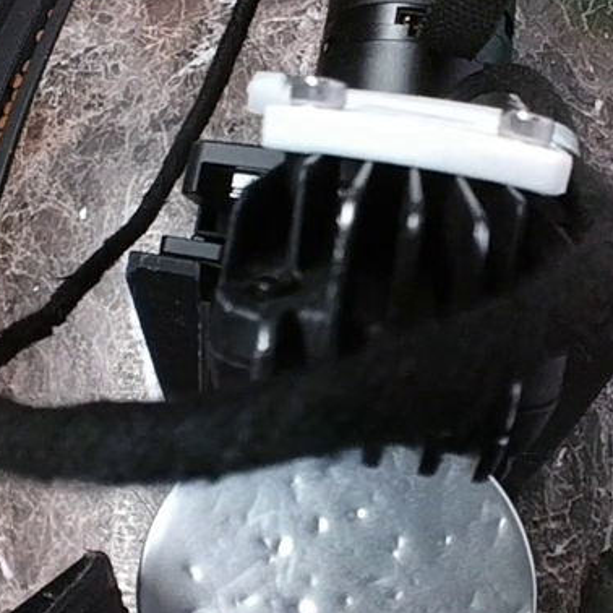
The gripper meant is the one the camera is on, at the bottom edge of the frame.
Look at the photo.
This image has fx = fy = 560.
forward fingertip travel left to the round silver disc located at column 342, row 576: 0.7 centimeters
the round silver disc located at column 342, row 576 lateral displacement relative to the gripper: 0.2 centimeters to the left
